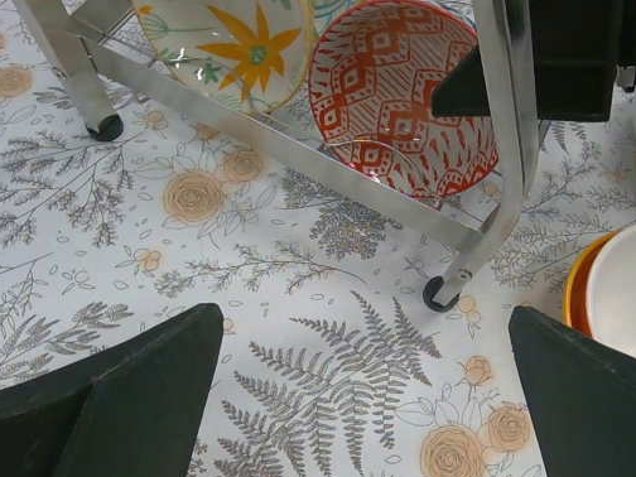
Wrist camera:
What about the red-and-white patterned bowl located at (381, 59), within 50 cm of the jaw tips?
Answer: Yes.
